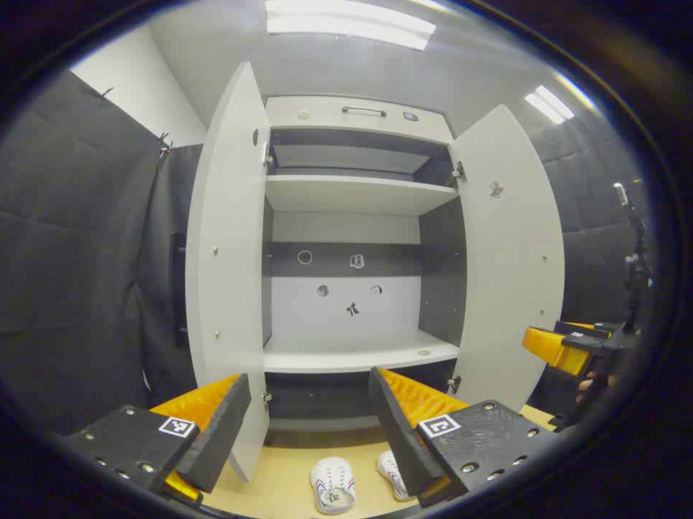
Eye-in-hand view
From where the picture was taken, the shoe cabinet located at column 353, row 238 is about 28.1 inches away.
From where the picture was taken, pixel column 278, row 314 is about 25.7 inches away.
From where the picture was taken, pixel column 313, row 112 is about 18.3 inches away.
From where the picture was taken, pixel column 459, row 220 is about 20.9 inches away.
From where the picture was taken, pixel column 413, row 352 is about 19.6 inches away.
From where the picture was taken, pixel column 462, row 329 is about 19.4 inches away.
